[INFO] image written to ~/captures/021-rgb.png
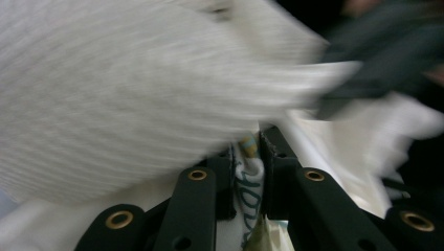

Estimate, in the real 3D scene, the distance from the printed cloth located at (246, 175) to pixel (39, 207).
88 mm
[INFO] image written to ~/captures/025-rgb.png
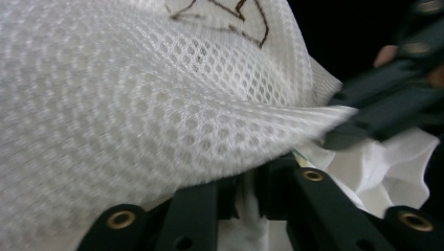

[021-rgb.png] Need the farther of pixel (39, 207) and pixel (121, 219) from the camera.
pixel (39, 207)
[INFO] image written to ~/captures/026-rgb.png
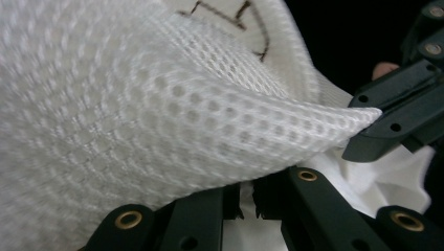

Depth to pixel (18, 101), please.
66 mm
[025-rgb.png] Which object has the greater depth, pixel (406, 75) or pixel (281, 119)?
pixel (406, 75)
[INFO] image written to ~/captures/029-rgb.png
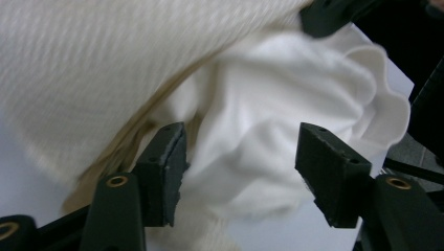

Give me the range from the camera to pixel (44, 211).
122 mm
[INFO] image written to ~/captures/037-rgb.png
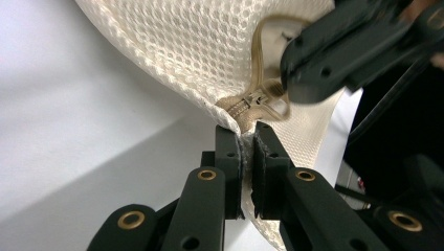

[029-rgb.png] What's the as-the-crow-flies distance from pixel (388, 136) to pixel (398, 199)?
235 mm
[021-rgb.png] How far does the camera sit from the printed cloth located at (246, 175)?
81 mm
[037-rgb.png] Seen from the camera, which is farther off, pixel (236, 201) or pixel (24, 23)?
pixel (24, 23)
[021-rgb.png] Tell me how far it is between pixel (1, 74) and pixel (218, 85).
73 mm
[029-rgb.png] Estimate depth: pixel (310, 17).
114 mm
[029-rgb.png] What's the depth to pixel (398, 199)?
57 mm
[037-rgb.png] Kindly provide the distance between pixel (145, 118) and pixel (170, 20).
53 mm
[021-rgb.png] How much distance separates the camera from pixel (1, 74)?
70 mm
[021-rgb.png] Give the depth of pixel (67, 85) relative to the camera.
90 mm
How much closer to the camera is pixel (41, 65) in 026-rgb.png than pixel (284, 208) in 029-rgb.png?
104 mm
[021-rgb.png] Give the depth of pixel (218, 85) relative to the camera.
99 mm
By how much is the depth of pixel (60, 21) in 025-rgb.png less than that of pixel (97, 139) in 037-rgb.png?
36 mm
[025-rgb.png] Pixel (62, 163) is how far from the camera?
68 mm
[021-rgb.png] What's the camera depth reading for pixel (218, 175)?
78 mm
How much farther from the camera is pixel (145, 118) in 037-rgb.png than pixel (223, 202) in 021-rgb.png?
50 mm
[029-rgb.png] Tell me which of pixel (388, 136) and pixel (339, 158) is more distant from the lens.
pixel (388, 136)
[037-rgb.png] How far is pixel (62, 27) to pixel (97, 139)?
63 mm
